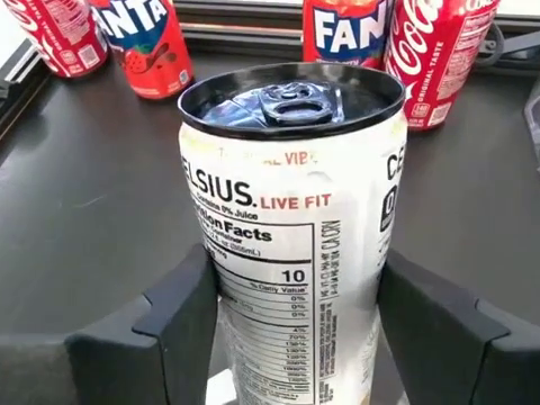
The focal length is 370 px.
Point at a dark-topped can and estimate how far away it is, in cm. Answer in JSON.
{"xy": [291, 138], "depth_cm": 6.7}
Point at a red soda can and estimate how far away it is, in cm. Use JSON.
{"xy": [70, 39], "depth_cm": 29.8}
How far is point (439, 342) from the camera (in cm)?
7.1
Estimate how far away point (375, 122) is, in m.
0.069
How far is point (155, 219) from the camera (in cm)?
24.3
